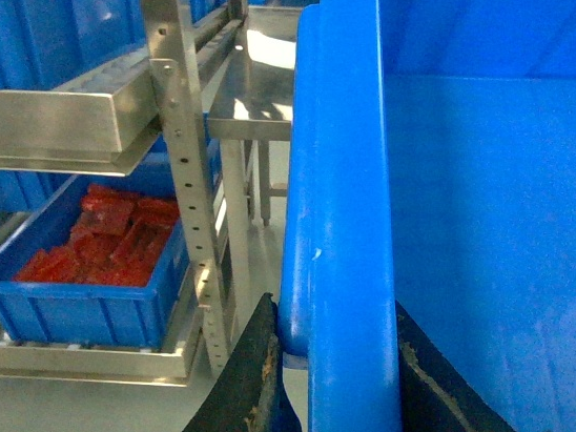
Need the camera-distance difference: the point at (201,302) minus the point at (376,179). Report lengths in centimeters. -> It's 81.6 centimetres deeper.
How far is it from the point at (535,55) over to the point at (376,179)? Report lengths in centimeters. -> My estimate is 25.7 centimetres.
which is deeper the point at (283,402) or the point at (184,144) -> The point at (184,144) sits farther back.
